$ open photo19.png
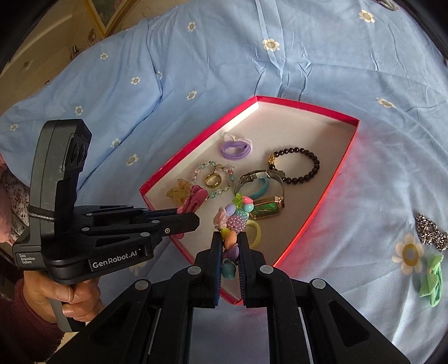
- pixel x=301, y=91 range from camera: 0.313 m
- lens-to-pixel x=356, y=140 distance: 0.196 m
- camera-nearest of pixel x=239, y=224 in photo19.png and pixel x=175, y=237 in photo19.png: pixel x=239, y=224 in photo19.png
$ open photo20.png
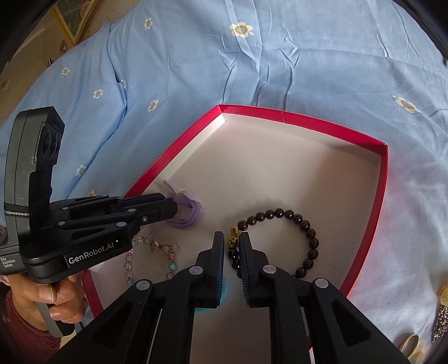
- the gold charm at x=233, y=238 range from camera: 0.128 m
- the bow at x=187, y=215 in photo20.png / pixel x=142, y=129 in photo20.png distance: 0.329 m
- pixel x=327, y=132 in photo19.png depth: 0.222 m
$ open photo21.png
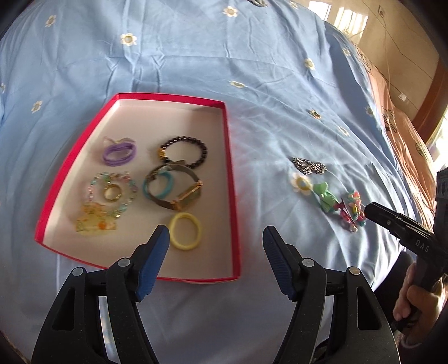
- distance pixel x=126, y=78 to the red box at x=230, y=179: 0.388 m
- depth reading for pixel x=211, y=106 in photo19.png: 0.439 m
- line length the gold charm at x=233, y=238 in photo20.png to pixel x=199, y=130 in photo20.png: 0.147 m
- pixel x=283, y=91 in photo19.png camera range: 0.351 m
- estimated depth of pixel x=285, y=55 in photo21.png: 0.428 m
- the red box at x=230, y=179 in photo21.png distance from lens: 0.199 m
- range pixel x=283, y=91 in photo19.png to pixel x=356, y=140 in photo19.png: 0.235 m
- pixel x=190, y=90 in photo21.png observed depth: 0.324 m
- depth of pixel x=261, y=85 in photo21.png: 0.406 m
